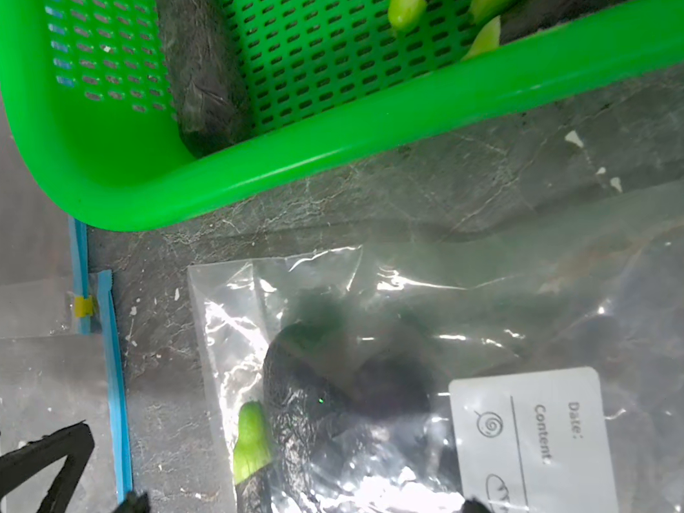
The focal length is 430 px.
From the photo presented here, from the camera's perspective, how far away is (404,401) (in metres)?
0.193

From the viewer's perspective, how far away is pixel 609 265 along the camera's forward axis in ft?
0.634

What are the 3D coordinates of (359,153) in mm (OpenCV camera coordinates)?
(4, -28, 129)

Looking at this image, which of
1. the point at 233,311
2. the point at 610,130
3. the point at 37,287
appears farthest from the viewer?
the point at 37,287

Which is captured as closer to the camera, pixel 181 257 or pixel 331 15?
pixel 331 15

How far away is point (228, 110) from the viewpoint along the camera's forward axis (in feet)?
0.681

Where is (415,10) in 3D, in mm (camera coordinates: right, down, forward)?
(29, -95, 187)

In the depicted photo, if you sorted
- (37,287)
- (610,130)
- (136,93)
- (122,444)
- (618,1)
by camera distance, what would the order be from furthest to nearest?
1. (37,287)
2. (122,444)
3. (136,93)
4. (610,130)
5. (618,1)

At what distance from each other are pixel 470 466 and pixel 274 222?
147 millimetres

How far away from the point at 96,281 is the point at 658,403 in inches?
12.37

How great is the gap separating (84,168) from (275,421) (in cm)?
13.7

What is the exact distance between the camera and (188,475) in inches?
10.34

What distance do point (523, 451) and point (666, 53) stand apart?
13.0 cm

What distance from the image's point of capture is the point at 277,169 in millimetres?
134

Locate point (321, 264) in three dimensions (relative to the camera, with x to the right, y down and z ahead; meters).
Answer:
(-0.012, 0.004, 0.232)

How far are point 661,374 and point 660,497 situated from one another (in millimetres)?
48

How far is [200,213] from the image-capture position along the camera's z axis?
150mm

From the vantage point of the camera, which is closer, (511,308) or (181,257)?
(511,308)

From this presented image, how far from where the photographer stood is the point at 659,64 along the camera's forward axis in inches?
4.31

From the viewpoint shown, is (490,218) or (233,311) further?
(233,311)

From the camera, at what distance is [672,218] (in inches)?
7.35

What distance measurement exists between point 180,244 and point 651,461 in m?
0.256

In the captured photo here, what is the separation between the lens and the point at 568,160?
19.7cm
